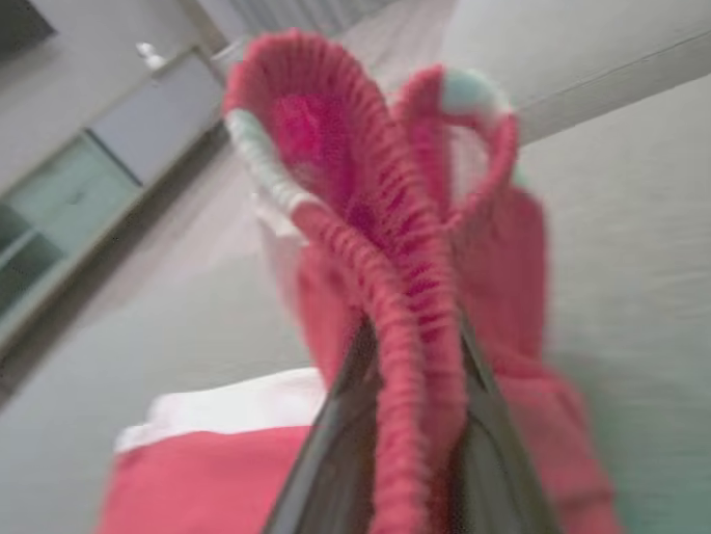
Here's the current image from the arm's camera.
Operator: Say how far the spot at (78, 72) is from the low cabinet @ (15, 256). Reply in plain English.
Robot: Estimated: 1.12 metres.
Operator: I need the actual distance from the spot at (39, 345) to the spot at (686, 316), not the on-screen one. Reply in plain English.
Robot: It comes to 2.32 metres.
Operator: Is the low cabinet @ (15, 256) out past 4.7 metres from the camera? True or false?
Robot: False
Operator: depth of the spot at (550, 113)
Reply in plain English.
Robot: The camera is 0.45 metres from the spot at (550, 113).
